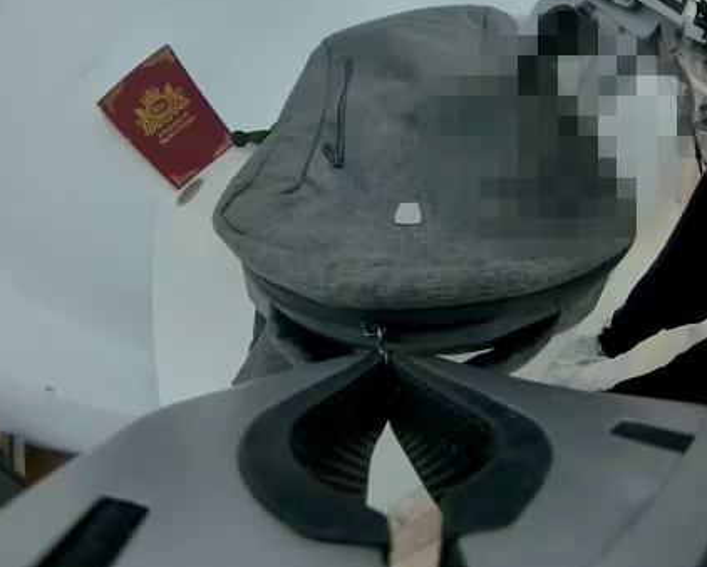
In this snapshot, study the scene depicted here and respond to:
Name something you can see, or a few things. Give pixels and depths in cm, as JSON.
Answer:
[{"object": "booklet", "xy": [165, 113], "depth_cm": 32.9}]

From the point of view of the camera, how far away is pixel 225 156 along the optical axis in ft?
1.41

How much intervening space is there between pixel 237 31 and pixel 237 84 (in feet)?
0.34

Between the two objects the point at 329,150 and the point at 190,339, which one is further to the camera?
the point at 190,339

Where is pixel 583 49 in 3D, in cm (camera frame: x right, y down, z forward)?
(21.1, -20.6, 11.1)

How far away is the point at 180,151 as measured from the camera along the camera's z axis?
15.39 inches

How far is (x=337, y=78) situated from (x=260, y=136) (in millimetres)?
228

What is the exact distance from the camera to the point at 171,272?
347 millimetres

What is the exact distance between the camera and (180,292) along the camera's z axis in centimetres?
32.4

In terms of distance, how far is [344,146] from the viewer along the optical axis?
0.21 m

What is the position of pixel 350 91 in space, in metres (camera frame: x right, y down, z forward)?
(-0.008, -0.214, 0.234)

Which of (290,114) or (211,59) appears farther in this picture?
(211,59)

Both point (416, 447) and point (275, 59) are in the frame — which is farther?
point (275, 59)

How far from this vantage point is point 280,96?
43.6 cm

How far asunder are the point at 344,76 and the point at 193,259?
319 millimetres

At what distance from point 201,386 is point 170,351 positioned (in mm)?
80

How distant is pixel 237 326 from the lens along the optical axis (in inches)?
10.67

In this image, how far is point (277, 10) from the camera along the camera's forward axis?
30.4 centimetres
